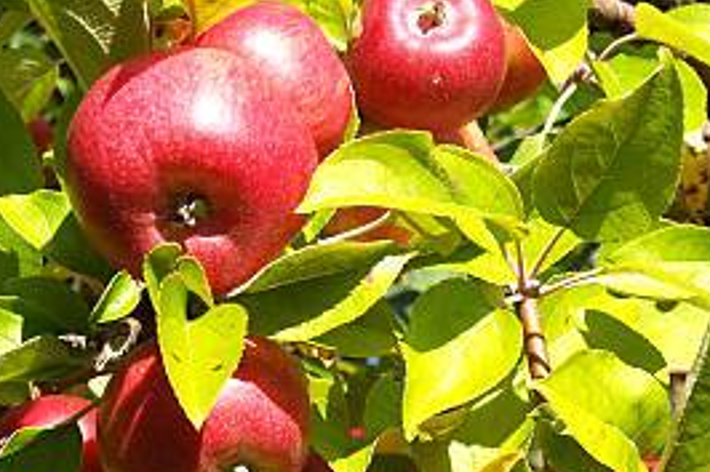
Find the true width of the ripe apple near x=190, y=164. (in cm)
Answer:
6.9
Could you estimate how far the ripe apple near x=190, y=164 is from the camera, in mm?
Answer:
761
